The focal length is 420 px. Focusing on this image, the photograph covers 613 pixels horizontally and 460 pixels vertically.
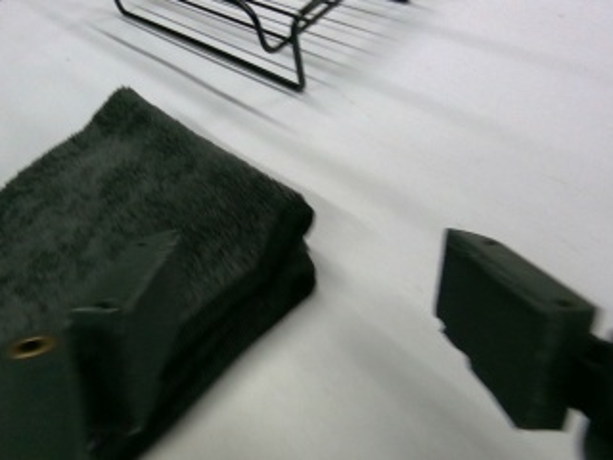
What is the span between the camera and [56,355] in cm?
6.0

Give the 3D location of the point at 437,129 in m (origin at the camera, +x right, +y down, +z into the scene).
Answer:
(0.063, -0.049, 0.208)

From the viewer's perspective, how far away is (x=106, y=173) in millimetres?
189

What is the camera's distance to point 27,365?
0.190 ft

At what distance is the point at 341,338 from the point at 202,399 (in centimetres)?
5.4

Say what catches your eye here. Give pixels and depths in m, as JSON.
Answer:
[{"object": "rack", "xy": [251, 29], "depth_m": 0.284}]

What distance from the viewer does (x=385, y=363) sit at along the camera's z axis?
14.6 cm

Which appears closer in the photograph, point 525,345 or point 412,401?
point 525,345

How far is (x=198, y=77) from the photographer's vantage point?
259 mm

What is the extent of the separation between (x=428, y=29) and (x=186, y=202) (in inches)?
7.36

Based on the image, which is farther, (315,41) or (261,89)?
(315,41)

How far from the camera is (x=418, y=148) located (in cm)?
20.2

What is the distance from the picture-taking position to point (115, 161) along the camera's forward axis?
194 mm

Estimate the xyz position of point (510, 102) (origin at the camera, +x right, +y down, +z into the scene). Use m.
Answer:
(0.100, -0.063, 0.213)

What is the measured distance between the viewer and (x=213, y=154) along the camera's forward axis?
0.597 feet

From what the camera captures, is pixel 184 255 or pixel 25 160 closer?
pixel 184 255

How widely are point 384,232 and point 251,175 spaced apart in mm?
60

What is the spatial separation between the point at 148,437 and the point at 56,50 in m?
0.303
